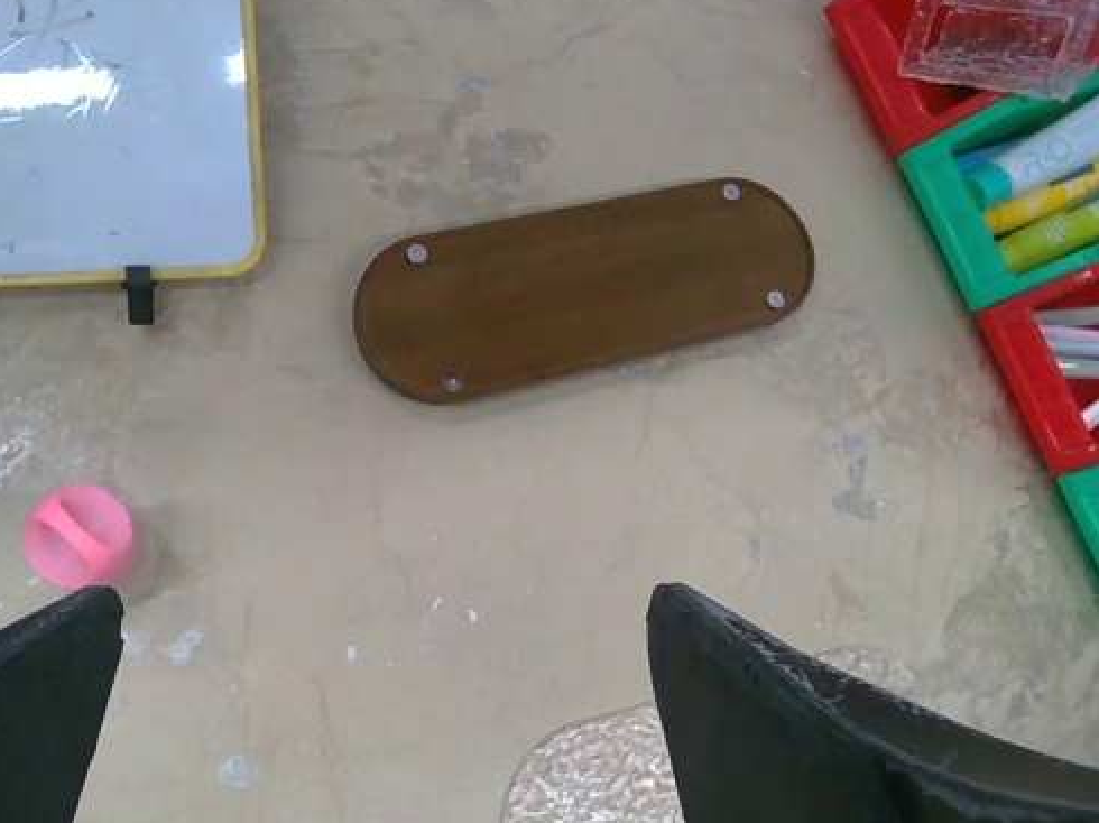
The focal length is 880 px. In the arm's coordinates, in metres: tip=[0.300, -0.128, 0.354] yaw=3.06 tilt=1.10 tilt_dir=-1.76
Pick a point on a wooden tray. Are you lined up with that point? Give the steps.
Wooden tray: pixel (496, 306)
Spot straight below the gripper: (276, 663)
Error right in the image ≈ 0.115 m
Error up in the image ≈ 0.202 m
Image right, in the arm's axes = (cos(yaw), sin(yaw)) = (cos(3.06), sin(3.06)) = (-0.997, 0.082)
Image up, in the arm's axes = (-sin(yaw), cos(yaw)) = (-0.082, -0.997)
Move = error right × image right + error up × image up = 0.115 × (-0.997, 0.082) + 0.202 × (-0.082, -0.997) = (-0.131, -0.192) m
Goal = tip + move = (0.300, -0.128) + (-0.131, -0.192) = (0.169, -0.320) m
Length of the move = √((-0.131)² + (-0.192)²) = 0.232 m
Lined up (within 0.02 m)? 0.232 ≥ 0.02, so no
